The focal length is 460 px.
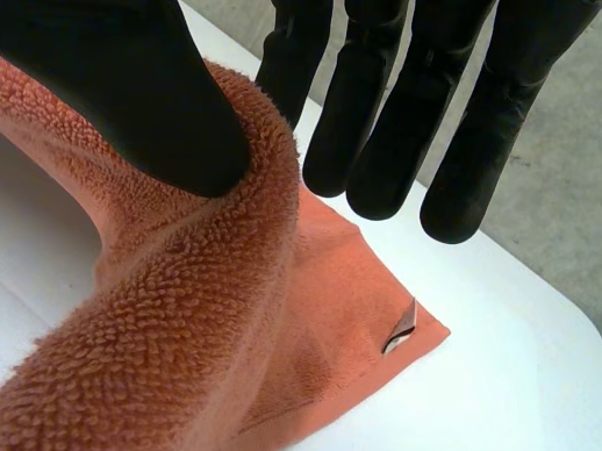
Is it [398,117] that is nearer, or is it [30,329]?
[398,117]

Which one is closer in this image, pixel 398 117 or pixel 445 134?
pixel 398 117

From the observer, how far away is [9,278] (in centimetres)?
22.7

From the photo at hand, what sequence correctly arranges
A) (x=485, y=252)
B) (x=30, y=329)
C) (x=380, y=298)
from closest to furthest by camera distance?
(x=30, y=329)
(x=380, y=298)
(x=485, y=252)

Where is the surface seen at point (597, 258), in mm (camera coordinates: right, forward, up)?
(408, 615, -45)

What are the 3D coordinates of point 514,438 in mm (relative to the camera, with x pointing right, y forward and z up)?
(154, 322, -154)

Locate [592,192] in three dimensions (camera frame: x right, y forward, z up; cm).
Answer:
(38.3, 59.1, 4.4)

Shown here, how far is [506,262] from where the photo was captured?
616 millimetres

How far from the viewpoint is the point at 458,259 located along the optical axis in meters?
0.526

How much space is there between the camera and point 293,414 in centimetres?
24.0

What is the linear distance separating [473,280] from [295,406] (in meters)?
0.325

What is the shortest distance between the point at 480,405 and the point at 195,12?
26.22 inches

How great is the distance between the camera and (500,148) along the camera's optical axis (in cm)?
11.7

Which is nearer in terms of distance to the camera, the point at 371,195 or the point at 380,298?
the point at 371,195

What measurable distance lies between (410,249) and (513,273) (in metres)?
0.198

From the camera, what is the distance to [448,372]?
342mm

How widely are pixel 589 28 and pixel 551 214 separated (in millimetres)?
235

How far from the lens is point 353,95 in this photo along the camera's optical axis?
0.467ft

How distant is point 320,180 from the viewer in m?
0.148

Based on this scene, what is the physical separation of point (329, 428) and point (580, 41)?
54.7 centimetres

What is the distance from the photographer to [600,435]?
1.321 ft

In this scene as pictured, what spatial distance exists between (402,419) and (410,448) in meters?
0.019

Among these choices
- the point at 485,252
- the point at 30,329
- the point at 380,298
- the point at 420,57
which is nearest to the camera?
the point at 420,57
